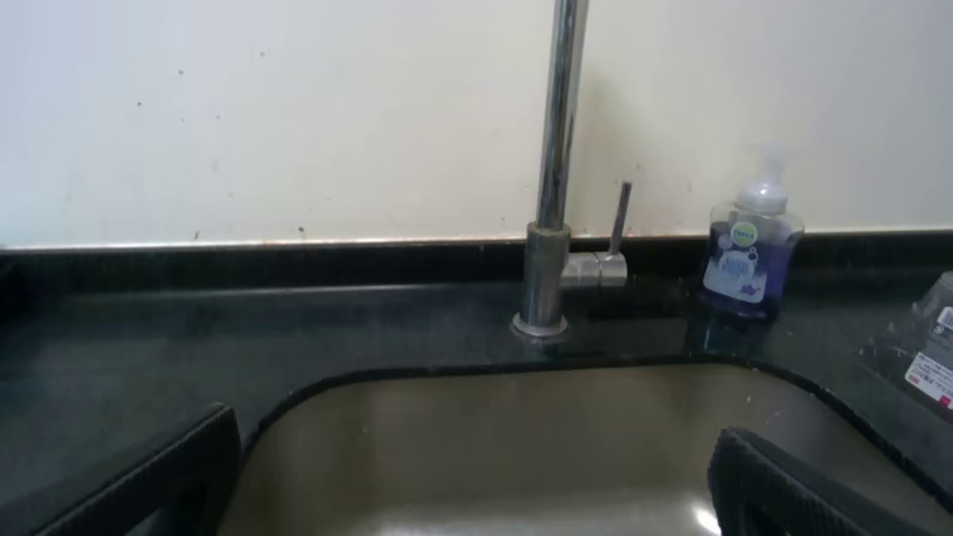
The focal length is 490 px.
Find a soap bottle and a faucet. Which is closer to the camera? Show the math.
Soap bottle: pixel (755, 235), depth: about 45.1 cm
Faucet: pixel (554, 268), depth: about 40.9 cm
Comparison: 40.9 < 45.1
Closer: faucet
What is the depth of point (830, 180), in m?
0.530
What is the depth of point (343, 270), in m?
0.485
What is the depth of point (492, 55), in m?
0.429
